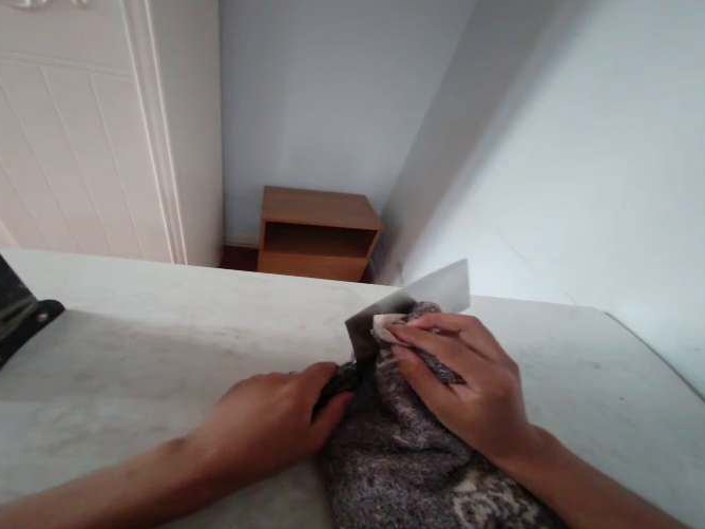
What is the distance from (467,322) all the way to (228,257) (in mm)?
1840

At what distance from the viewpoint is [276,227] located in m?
1.269

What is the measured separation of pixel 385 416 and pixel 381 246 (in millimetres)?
1383

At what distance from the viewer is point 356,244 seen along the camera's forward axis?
4.462 ft

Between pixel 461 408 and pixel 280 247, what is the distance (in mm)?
1169

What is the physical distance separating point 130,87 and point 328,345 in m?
0.767

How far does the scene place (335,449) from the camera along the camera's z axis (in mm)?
229

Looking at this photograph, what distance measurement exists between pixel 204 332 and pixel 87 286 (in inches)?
6.52

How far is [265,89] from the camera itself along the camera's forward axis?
1.351 meters

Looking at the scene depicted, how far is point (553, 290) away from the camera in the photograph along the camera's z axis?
26.39 inches

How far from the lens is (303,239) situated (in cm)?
130.5

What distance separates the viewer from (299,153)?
4.934 ft

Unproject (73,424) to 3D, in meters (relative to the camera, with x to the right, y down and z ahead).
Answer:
(-0.212, 0.162, 0.220)

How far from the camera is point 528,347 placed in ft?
1.384

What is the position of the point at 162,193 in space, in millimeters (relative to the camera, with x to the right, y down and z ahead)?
(-487, -241, 809)

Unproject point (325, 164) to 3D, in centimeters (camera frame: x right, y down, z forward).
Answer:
(-13.2, -60.5, 153.7)

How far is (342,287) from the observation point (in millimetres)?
453

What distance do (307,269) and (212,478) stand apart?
1.244m
